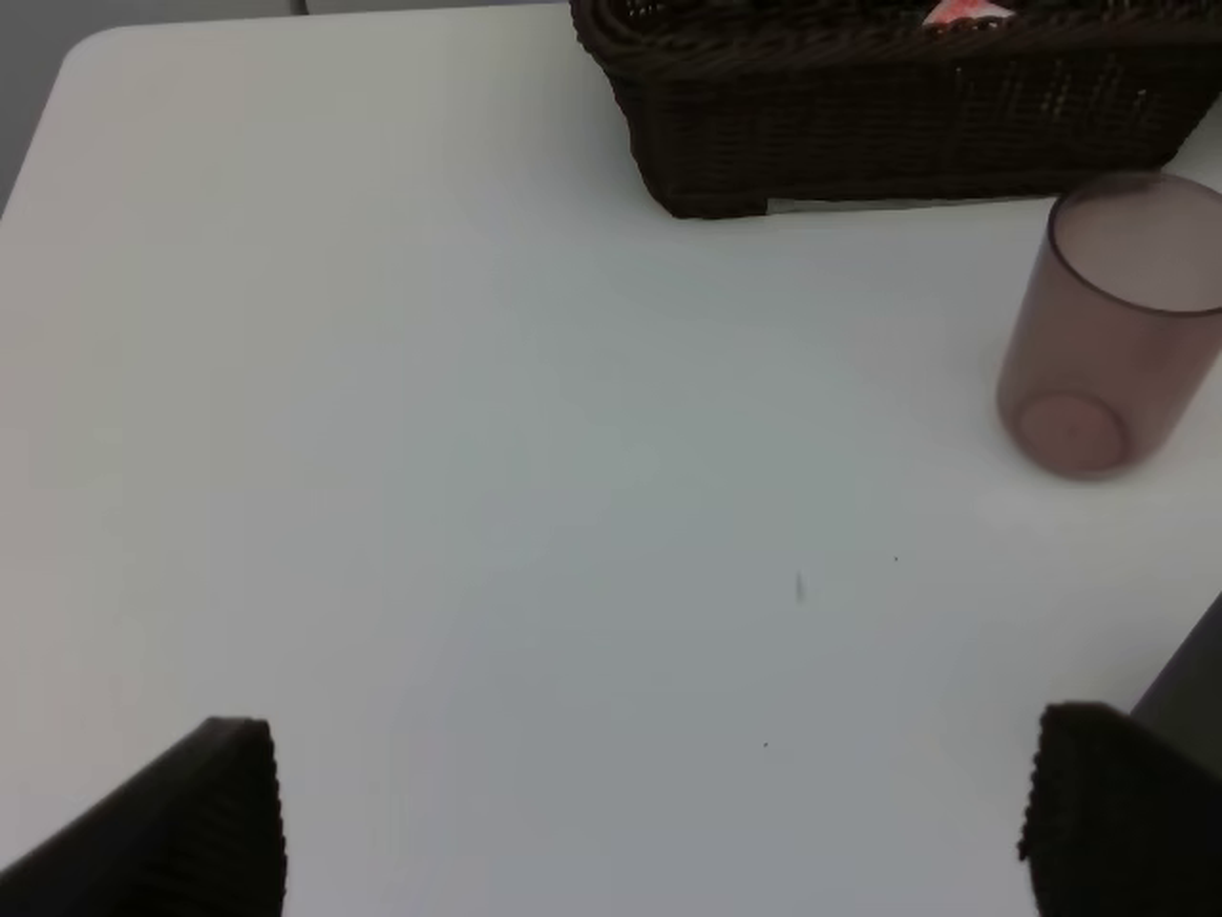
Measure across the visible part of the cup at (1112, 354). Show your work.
Actual size ≈ 11.8 cm
Opposite edges: (1073, 478), (1169, 174)
Apparent size = √((1169 - 1073)² + (478 - 174)²) = 319 px
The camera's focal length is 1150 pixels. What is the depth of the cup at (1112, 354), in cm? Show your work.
Distance = focal length × actual size / apparent size = 1150 × 11.8 / 319 = 42.5 cm
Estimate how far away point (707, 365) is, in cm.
50.7
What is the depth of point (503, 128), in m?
0.619
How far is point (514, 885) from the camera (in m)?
0.368
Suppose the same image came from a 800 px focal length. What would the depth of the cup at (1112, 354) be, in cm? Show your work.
Distance = focal length × actual size / apparent size = 800 × 11.8 / 319 = 29.6 cm
